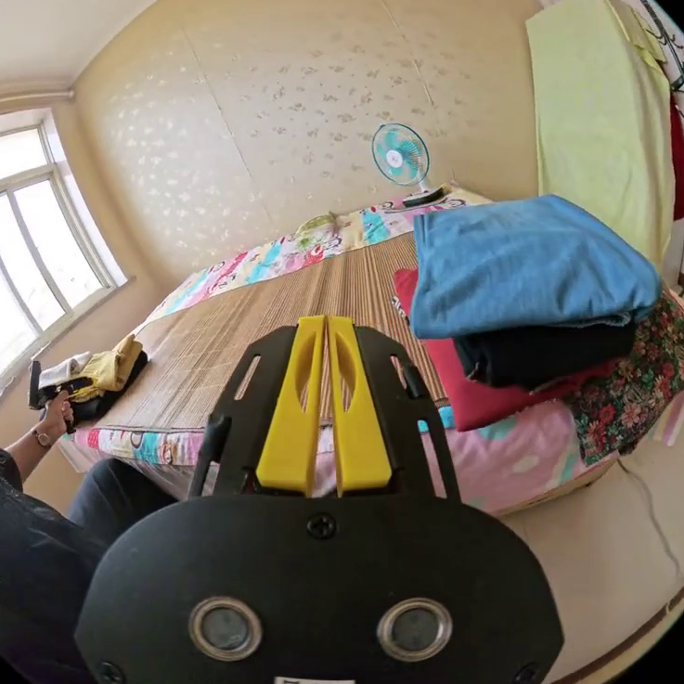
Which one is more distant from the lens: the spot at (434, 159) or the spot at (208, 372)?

the spot at (434, 159)

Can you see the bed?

yep

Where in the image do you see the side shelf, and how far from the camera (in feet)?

can't see any side shelf

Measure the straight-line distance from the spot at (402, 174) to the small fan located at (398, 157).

0.4 ft

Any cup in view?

nope

